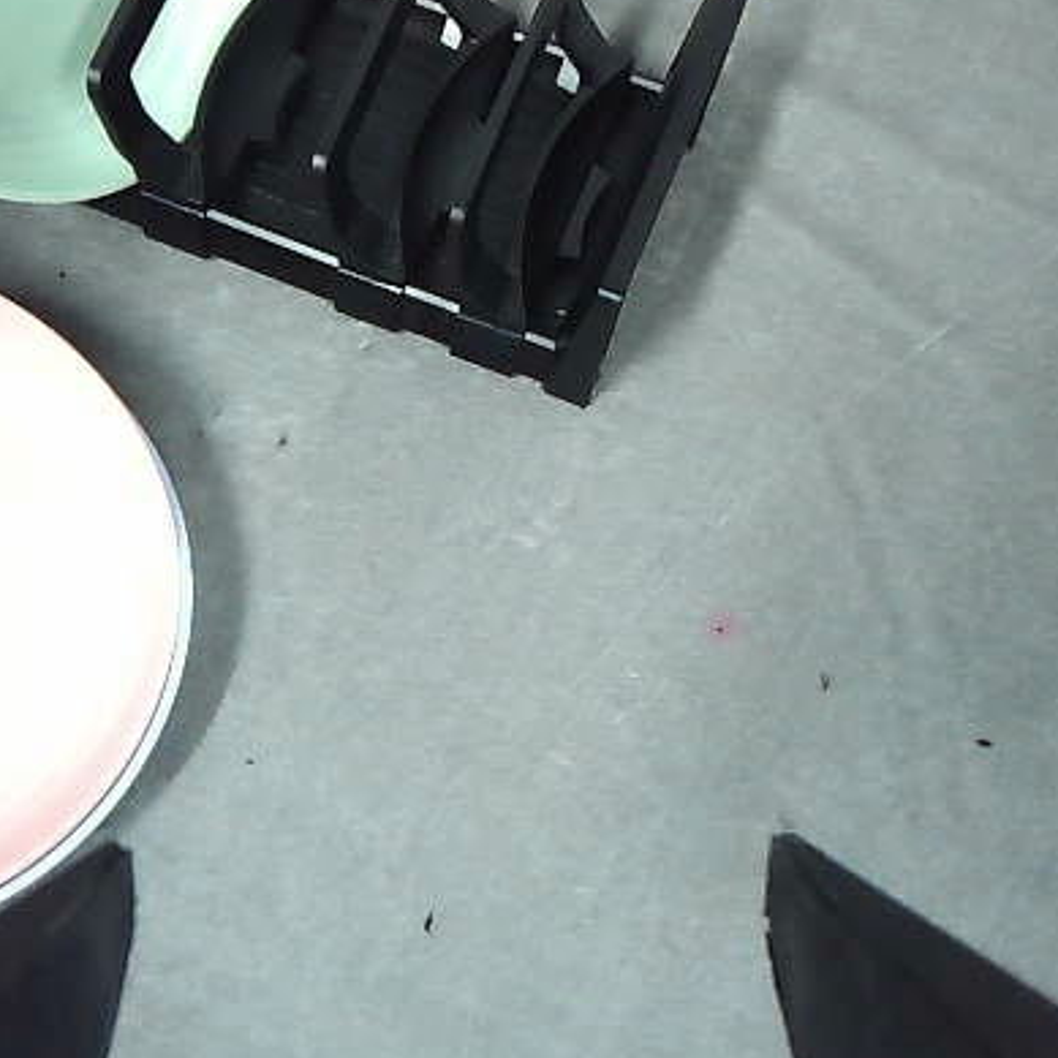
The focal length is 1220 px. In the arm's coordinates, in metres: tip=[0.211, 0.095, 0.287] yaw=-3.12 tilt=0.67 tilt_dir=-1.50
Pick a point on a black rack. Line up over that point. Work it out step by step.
Black rack: at (428, 161)
Going straight down, the gripper lands at: (473, 933)
Offset right in the picture ≈ -0.015 m
Offset up in the picture ≈ 0.249 m
Picture right, in the arm's axes = (cos(yaw), sin(yaw)) = (cos(-3.12), sin(-3.12)) = (-1.000, -0.022)
Picture up, in the arm's axes = (-sin(yaw), cos(yaw)) = (0.022, -1.000)
Move = offset right × picture right + offset up × picture up = -0.015 × (-1.000, -0.022) + 0.249 × (0.022, -1.000) = (0.020, -0.249) m
Target = tip + move = (0.211, 0.095) + (0.020, -0.249) = (0.231, -0.154) m
Distance to move = √(0.020² + (-0.249)²) = 0.250 m
Already lined up (within 0.02 m)? 0.250 ≥ 0.02, so no
